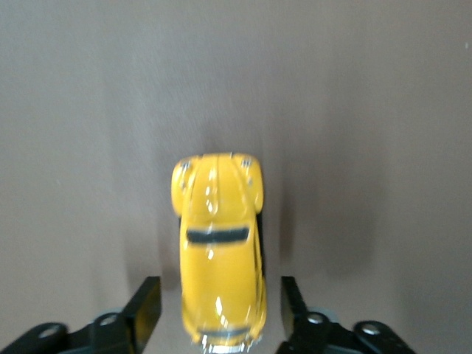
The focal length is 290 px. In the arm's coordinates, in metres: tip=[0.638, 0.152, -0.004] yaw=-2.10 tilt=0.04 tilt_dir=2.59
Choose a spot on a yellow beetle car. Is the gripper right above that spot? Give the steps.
Yellow beetle car: pixel (217, 188)
Where the gripper would land: (220, 288)
Error right in the image ≈ 0.002 m
Error up in the image ≈ 0.062 m
Image right, in the arm's axes = (cos(yaw), sin(yaw)) = (cos(-2.10), sin(-2.10)) = (-0.505, -0.863)
Image up, in the arm's axes = (-sin(yaw), cos(yaw)) = (0.863, -0.505)
Move = error right · image right + error up · image up = 0.002 · (-0.505, -0.863) + 0.062 · (0.863, -0.505) = (0.052, -0.033) m
New position = tip + move = (0.638, 0.152) + (0.052, -0.033) = (0.690, 0.119) m
Distance to move = √(0.052² + (-0.033)²) = 0.062 m
Lined up (within 0.02 m)? 0.062 ≥ 0.02, so no
